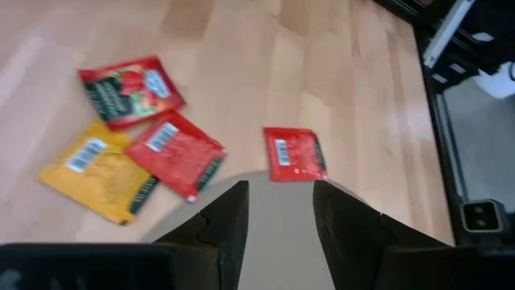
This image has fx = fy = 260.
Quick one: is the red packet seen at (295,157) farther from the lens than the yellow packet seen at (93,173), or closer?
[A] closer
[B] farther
[B]
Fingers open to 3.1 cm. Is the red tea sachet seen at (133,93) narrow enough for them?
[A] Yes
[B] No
[B]
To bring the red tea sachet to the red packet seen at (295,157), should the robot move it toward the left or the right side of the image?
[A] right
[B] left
[A]
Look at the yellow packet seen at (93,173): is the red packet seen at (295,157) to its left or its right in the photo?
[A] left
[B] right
[B]
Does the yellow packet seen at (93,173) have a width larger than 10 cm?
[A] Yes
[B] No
[B]
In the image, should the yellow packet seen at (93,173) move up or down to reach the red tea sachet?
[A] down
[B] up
[B]
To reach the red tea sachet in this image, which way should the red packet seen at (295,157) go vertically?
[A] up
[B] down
[A]
